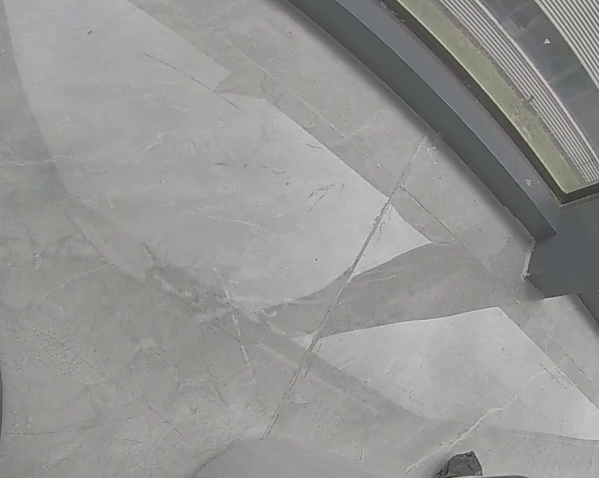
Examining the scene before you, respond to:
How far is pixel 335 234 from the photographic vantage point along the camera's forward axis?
0.394 m

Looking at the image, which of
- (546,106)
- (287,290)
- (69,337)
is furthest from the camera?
(546,106)

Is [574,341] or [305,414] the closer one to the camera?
[305,414]

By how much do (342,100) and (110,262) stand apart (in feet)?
1.037

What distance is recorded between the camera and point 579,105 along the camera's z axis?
0.429 metres

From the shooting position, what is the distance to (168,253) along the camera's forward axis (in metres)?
0.323

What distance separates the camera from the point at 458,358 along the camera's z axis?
416mm

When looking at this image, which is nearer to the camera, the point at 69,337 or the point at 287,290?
the point at 69,337

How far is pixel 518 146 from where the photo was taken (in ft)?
1.757

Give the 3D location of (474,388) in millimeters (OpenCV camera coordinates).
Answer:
(228, 192, 414)

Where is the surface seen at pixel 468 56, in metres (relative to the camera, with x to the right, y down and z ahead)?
(0.232, -0.280, 0.488)

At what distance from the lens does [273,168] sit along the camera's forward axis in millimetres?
385

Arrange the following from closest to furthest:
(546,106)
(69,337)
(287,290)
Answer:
1. (69,337)
2. (287,290)
3. (546,106)

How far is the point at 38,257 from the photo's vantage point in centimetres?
28.3

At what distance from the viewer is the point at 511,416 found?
430mm

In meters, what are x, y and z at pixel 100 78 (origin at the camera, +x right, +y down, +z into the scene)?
(-0.194, -0.161, 0.339)

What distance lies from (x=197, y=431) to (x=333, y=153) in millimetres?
320

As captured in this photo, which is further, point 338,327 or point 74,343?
point 338,327

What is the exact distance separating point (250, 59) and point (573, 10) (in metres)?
0.386

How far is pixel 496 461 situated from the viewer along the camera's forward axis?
1.305 ft

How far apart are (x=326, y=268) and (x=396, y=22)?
35.8cm

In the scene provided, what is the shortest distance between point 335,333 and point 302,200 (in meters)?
0.142

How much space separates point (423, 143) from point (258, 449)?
0.431m
